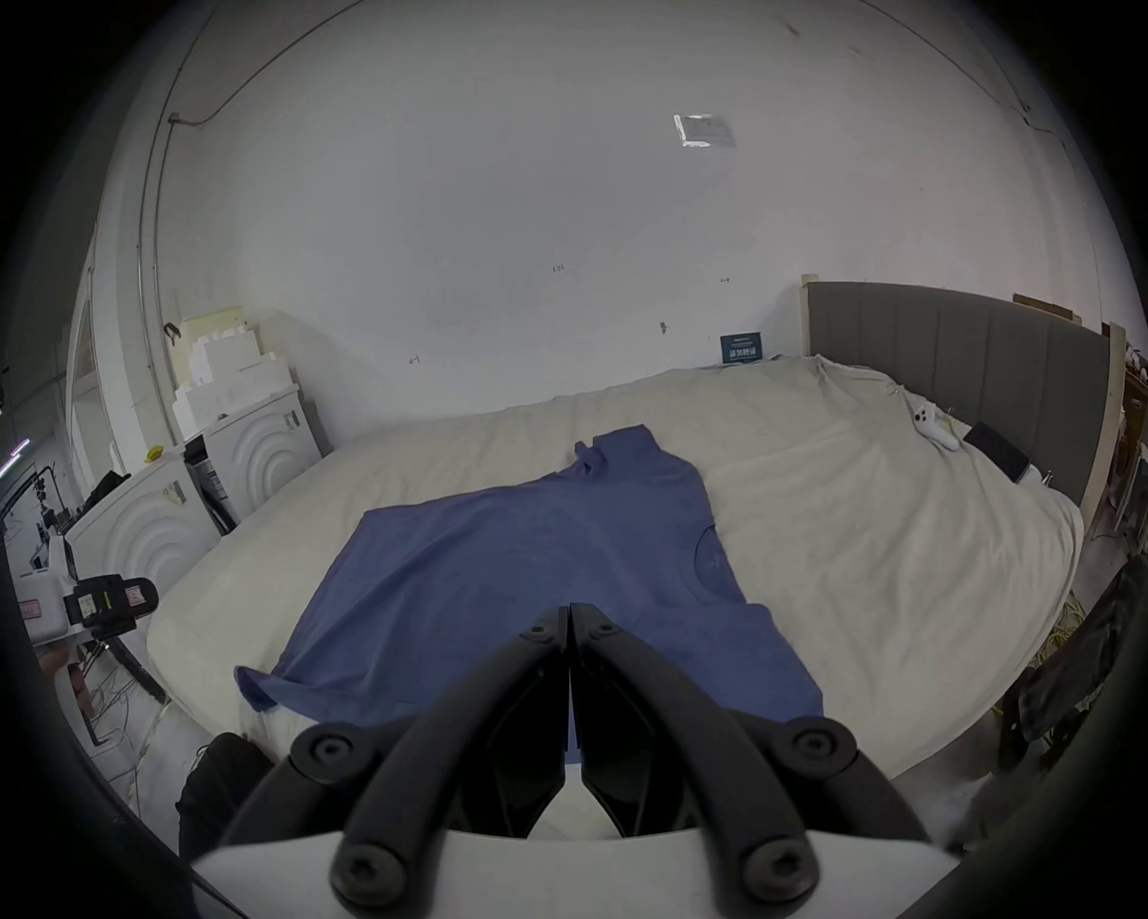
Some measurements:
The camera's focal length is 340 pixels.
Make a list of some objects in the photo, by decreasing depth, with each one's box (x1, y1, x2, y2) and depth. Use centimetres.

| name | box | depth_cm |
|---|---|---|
| dark blue box | [720, 332, 762, 364] | 119.3 |
| blue t-shirt | [236, 426, 822, 726] | 40.1 |

